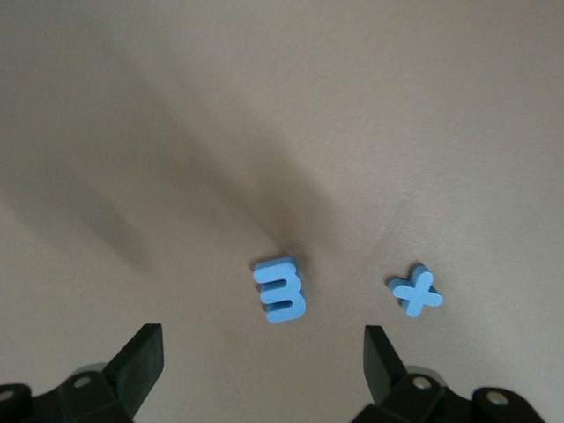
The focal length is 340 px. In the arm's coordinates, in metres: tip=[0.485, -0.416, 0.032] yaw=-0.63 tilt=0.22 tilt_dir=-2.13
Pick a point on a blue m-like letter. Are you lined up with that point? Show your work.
Blue m-like letter: pixel (282, 289)
Where the gripper would land: (265, 305)
Offset right in the picture: about 0.010 m
Offset up in the picture: about 0.010 m
Picture right, in the arm's axes = (cos(yaw), sin(yaw)) = (cos(-0.63), sin(-0.63)) = (0.808, -0.589)
Picture up, in the arm's axes = (-sin(yaw), cos(yaw)) = (0.589, 0.808)
Move = offset right * picture right + offset up * picture up = 0.010 * (0.808, -0.589) + 0.010 * (0.589, 0.808) = (0.014, 0.002) m
New position = tip + move = (0.485, -0.416) + (0.014, 0.002) = (0.499, -0.414) m
Length of the move = sqrt(0.014^2 + 0.002^2) = 0.014 m
Lined up (within 0.02 m)? 0.014 < 0.02, so yes
